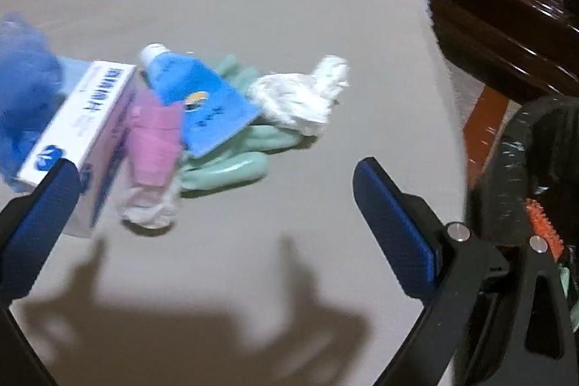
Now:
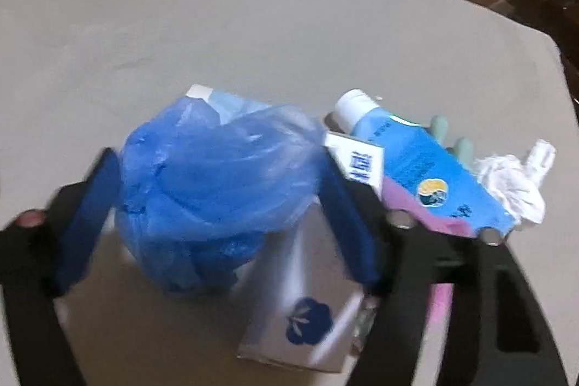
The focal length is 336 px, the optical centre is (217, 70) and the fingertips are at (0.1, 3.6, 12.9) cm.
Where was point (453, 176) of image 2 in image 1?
[215, 88]
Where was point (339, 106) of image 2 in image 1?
[141, 56]
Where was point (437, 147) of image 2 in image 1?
[209, 71]
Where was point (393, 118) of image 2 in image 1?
[177, 56]
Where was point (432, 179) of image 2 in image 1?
[197, 92]
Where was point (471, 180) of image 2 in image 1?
[229, 88]
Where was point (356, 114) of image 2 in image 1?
[149, 59]
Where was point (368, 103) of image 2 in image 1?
[160, 50]
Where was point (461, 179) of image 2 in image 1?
[221, 90]
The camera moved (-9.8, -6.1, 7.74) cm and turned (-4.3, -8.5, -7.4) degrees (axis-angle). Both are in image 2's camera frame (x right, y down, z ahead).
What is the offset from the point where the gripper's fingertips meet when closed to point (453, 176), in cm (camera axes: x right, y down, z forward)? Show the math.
In image 1: (215, 88)
Lens distortion: too large to triangulate
Depth ≈ 14.3 cm
Right of the camera ≈ 12.9 cm
Down from the camera ≈ 5.8 cm
From the fingertips = (right, down, depth) - fingertips = (12.9, 5.8, 14.3) - (0.1, 3.6, 12.9) = (12.8, 2.2, 1.4) cm
Between the fingers? no
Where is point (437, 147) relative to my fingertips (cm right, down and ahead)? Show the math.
In image 1: (209, 71)
Lens distortion: too large to triangulate
Depth ≈ 16.0 cm
Right of the camera ≈ 12.8 cm
Down from the camera ≈ 4.5 cm
From the fingertips = (right, down, depth) - fingertips = (12.8, 4.5, 16.0) - (0.1, 3.6, 12.9) = (12.7, 0.9, 3.1) cm
Between the fingers? no
